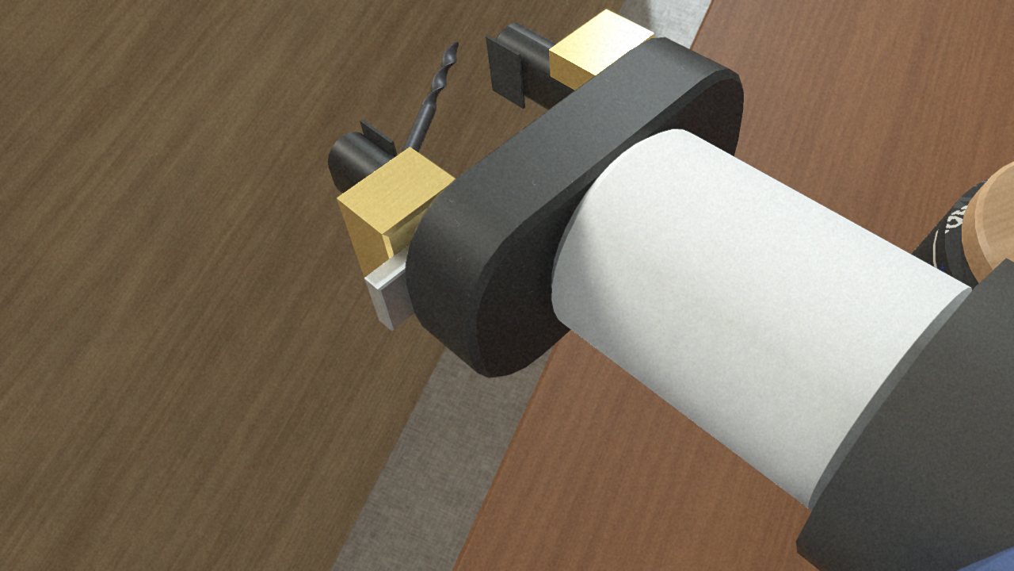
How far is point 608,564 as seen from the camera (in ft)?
1.272

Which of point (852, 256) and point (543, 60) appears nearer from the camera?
point (852, 256)

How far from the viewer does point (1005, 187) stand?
348 millimetres

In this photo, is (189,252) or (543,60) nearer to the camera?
(543,60)

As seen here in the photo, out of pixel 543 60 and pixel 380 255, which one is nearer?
pixel 380 255

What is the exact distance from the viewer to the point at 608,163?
200 millimetres

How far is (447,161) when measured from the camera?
0.998 m

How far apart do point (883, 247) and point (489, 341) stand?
0.088 meters

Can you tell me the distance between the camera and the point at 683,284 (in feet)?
0.593

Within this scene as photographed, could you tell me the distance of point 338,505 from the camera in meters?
1.114

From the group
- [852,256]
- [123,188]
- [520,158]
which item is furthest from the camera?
[123,188]

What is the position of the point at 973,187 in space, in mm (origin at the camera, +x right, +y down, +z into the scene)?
(199, -42, 371)

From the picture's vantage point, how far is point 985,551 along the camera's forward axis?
142mm

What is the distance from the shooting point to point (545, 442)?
0.412 metres

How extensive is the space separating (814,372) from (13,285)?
38.8cm

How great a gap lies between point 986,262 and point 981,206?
0.080 ft

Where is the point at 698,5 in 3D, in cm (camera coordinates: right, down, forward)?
(37.1, -54.4, 168.5)

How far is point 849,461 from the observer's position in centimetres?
15.4

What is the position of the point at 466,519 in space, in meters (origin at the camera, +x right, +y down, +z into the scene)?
(-0.058, 0.333, 1.235)

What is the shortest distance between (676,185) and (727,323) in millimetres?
33

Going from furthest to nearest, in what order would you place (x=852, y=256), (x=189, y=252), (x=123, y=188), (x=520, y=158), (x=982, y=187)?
(x=189, y=252)
(x=123, y=188)
(x=982, y=187)
(x=520, y=158)
(x=852, y=256)

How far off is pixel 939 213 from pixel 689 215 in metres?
0.350

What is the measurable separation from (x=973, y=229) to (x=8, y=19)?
1.306ft
